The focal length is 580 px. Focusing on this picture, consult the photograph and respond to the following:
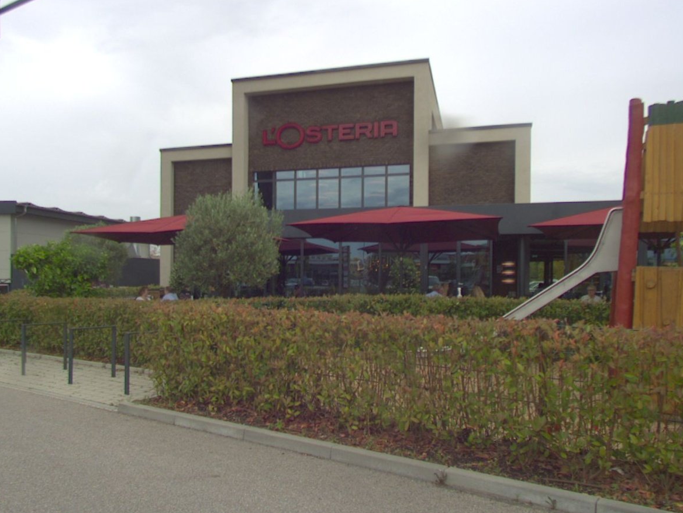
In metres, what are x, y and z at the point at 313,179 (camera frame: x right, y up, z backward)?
(-1.17, 3.02, -23.88)

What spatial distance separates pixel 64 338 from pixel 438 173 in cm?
1617

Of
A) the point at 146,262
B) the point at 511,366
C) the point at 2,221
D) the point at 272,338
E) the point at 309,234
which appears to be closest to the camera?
the point at 511,366

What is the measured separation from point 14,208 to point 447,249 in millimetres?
23868

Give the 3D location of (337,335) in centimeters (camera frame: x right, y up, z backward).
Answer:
(-5, -68, -520)

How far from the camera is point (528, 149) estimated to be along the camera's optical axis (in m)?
21.7

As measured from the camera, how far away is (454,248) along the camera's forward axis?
20235 mm

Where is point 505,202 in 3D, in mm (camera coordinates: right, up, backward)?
(5934, 1871, -22027)

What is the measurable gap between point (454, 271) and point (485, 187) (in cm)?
530

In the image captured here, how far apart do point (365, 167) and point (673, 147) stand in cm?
1727

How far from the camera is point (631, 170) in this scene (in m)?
6.59

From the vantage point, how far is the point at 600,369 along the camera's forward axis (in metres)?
4.10

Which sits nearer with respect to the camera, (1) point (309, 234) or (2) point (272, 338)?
(2) point (272, 338)

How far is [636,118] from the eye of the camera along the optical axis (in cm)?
660

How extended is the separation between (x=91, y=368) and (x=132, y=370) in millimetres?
1094

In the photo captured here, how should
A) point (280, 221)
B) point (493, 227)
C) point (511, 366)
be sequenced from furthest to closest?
point (493, 227), point (280, 221), point (511, 366)

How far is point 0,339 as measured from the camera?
12.2 m

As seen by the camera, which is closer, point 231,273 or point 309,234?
point 231,273

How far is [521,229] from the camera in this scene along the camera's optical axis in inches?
696

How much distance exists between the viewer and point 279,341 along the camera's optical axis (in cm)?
542

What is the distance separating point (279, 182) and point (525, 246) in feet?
32.3

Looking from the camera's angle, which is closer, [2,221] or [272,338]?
[272,338]

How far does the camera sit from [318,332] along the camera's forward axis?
5331mm
